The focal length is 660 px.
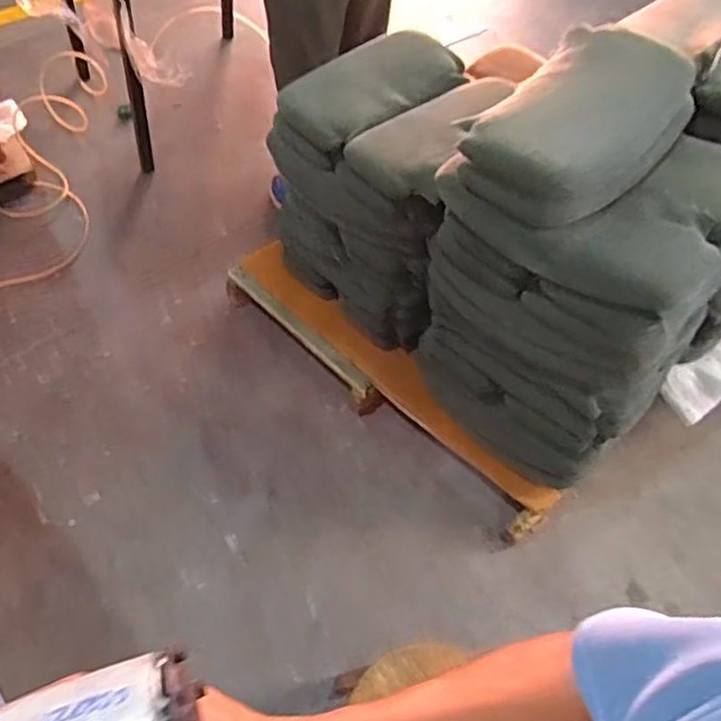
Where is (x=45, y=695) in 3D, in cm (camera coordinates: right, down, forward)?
(-13.9, 14.8, 27.5)

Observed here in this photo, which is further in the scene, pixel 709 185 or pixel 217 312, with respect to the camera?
pixel 217 312

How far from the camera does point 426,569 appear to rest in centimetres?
150.8

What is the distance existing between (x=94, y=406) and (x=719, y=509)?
5.009ft

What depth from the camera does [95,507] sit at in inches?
58.10

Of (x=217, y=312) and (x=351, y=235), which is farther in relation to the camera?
(x=217, y=312)

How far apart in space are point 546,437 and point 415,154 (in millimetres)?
642

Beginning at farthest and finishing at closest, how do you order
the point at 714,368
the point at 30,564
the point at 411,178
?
the point at 714,368 > the point at 30,564 > the point at 411,178

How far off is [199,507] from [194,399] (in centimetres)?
29.5

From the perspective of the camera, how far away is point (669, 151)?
123.8 centimetres

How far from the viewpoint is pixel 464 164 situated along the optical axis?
1.131 metres

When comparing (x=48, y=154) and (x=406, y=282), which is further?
(x=48, y=154)

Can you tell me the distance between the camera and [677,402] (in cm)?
175.3

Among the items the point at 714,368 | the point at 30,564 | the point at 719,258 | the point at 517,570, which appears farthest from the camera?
the point at 714,368

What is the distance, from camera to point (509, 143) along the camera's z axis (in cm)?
108.7

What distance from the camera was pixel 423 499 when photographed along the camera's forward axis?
161.2 centimetres

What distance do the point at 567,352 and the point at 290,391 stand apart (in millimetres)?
777

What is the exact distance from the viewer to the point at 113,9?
1.777 meters

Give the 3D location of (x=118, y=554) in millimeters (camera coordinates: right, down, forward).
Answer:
(-547, 439, 1431)

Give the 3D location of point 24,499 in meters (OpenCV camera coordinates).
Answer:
(-0.789, 0.326, 1.467)

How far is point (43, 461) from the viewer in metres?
1.520

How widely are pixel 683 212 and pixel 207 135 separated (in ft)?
5.658

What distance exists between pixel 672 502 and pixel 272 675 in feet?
3.308
